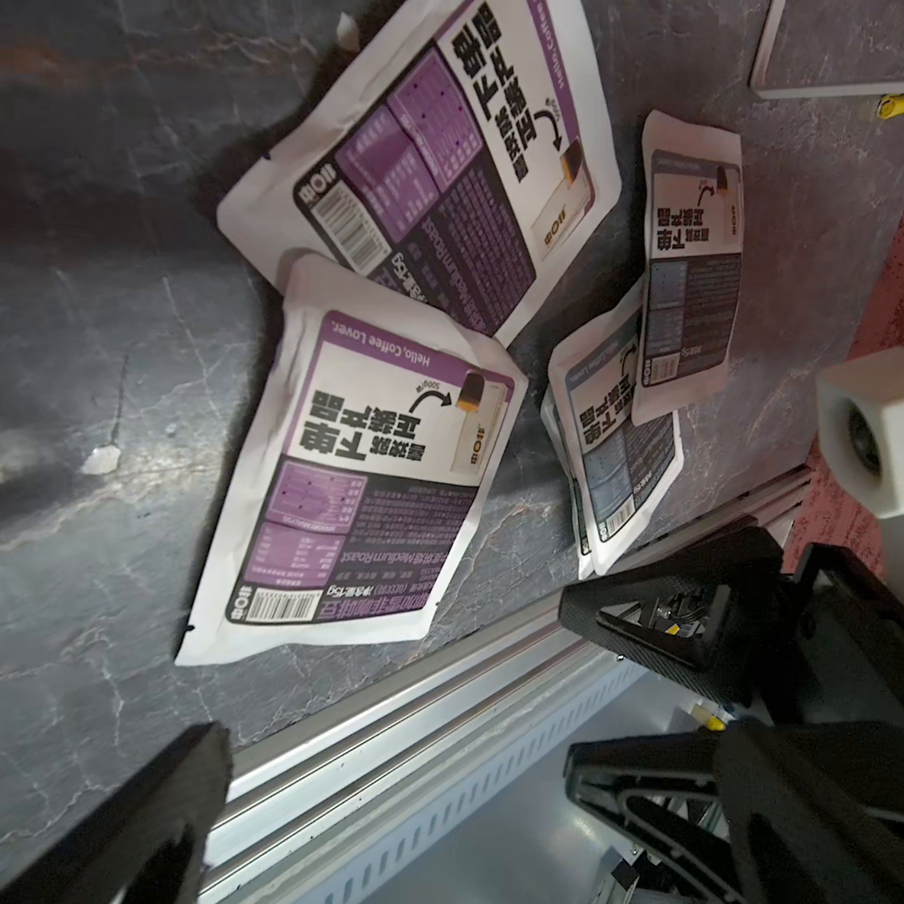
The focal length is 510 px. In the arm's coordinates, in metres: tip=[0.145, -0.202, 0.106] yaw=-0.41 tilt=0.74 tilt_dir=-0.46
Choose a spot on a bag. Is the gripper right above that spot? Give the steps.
Bag: pixel (384, 417)
Spot straight below the gripper: (275, 525)
Offset right in the picture ≈ 0.037 m
Offset up in the picture ≈ 0.024 m
Picture right, in the arm's axes = (cos(yaw), sin(yaw)) = (cos(-0.41), sin(-0.41)) = (0.917, -0.399)
Picture up, in the arm's axes = (-sin(yaw), cos(yaw)) = (0.399, 0.917)
Move = offset right * picture right + offset up * picture up = 0.037 * (0.917, -0.399) + 0.024 * (0.399, 0.917) = (0.044, 0.007) m
Goal = tip + move = (0.145, -0.202) + (0.044, 0.007) = (0.189, -0.195) m
Length of the move = sqrt(0.044^2 + 0.007^2) = 0.045 m
Lined up (within 0.02 m)? 0.045 >= 0.02, so no
